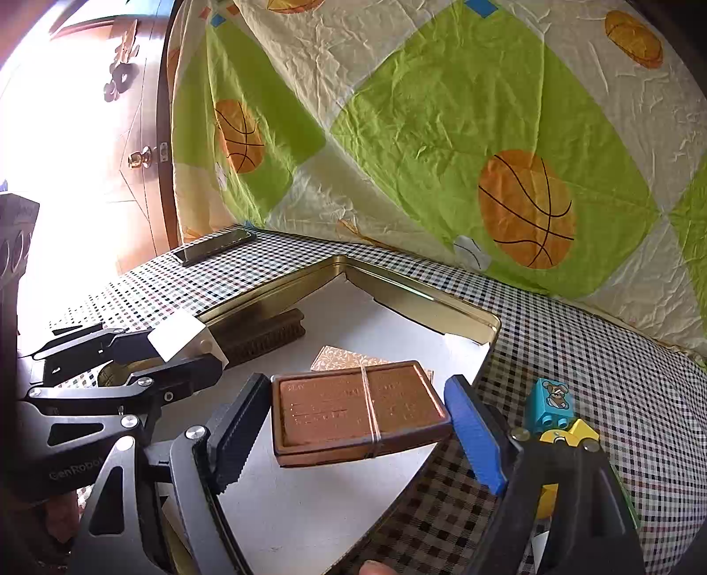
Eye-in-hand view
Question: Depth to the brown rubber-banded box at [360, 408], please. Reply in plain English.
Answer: 4.2 inches, roughly.

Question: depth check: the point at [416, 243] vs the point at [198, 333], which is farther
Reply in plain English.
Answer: The point at [416, 243], it's more distant.

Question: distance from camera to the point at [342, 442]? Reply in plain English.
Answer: It's about 3.7 inches away.

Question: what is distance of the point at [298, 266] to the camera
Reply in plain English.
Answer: The point at [298, 266] sits about 15.7 inches away.

